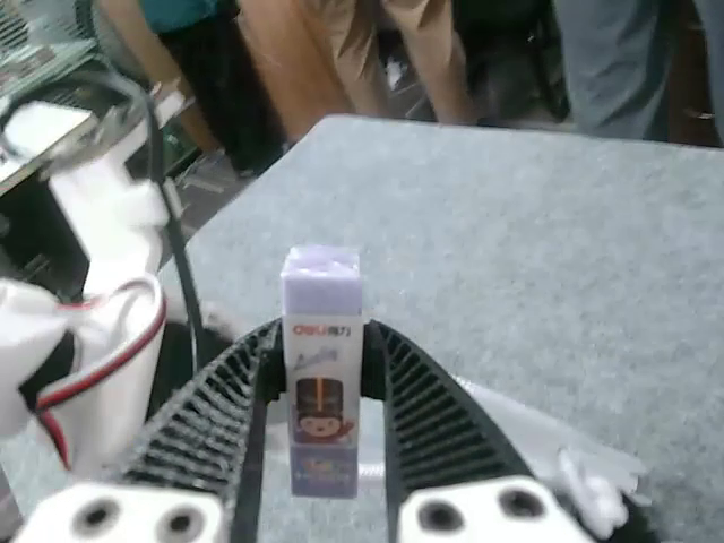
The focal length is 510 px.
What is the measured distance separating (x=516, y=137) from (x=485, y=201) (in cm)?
10.5

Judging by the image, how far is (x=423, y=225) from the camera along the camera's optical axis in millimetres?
519

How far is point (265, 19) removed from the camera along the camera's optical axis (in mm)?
1630

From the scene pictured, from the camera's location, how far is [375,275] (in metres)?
0.495

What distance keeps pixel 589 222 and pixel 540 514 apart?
406mm

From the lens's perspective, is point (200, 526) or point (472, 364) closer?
point (200, 526)

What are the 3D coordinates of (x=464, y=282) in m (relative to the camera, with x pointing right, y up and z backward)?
(0.094, -0.015, -0.445)

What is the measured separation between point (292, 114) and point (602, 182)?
1563mm

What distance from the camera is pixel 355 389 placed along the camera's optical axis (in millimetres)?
130

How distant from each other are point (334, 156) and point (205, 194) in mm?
1526

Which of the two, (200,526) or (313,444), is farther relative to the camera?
(313,444)

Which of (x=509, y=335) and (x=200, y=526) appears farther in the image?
(x=509, y=335)

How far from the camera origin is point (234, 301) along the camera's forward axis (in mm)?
552

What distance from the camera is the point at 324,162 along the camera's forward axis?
2.271 ft

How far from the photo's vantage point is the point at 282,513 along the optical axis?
360 millimetres

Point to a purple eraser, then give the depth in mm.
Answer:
(320, 384), 130 mm

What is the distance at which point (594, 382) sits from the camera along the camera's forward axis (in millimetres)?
340

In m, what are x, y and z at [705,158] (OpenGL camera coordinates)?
(0.297, 0.091, -0.438)
